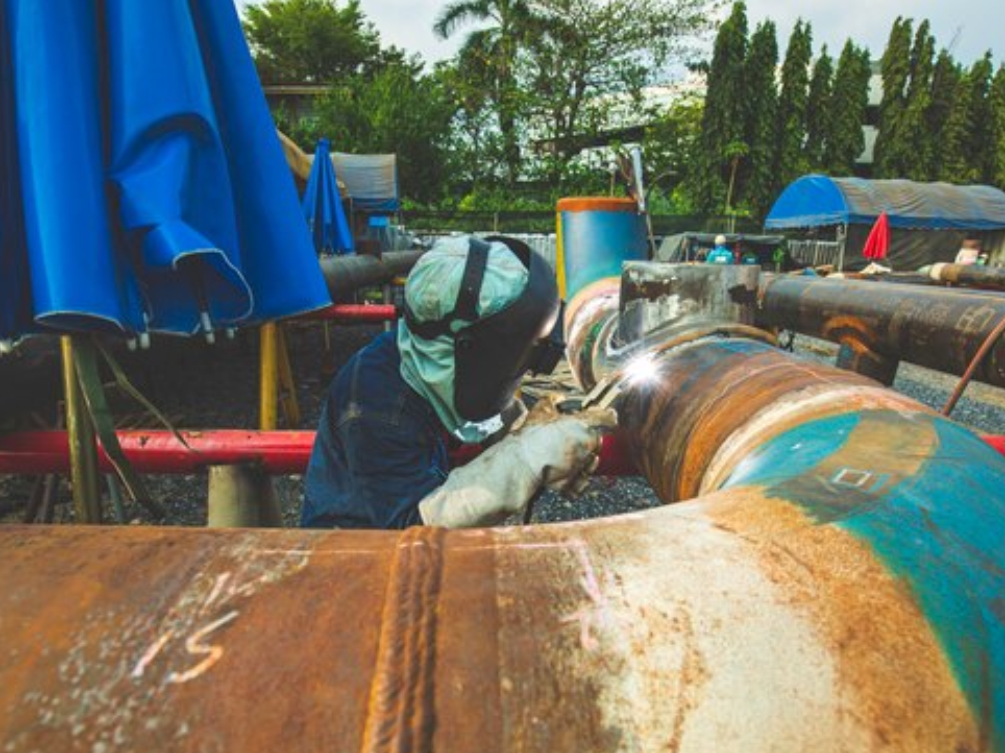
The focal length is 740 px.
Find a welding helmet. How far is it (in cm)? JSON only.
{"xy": [495, 330], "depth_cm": 130.9}
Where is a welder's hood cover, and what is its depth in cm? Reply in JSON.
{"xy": [478, 343], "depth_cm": 131.1}
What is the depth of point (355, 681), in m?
0.561
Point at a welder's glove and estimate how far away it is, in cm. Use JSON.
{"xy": [522, 468], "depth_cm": 112.0}
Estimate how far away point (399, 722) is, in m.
0.545
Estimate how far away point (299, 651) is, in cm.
57.3
